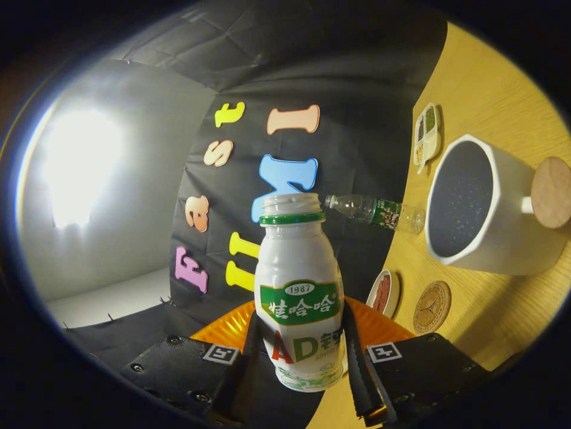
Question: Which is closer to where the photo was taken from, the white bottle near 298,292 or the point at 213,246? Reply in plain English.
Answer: Between the point at 213,246 and the white bottle near 298,292, the nearer to the camera turns out to be the white bottle near 298,292.

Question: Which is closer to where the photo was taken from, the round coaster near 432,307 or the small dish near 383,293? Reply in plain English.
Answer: Between the small dish near 383,293 and the round coaster near 432,307, the nearer to the camera turns out to be the round coaster.

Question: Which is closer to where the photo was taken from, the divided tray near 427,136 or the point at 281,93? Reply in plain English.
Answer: Between the point at 281,93 and the divided tray near 427,136, the nearer to the camera turns out to be the divided tray near 427,136.

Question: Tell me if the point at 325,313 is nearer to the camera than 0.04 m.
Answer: no

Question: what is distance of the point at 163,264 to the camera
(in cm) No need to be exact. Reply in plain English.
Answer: The distance from the camera to the point at 163,264 is 139 cm.

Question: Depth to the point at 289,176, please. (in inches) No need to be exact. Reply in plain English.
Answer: The point at 289,176 sits 33 in from the camera.

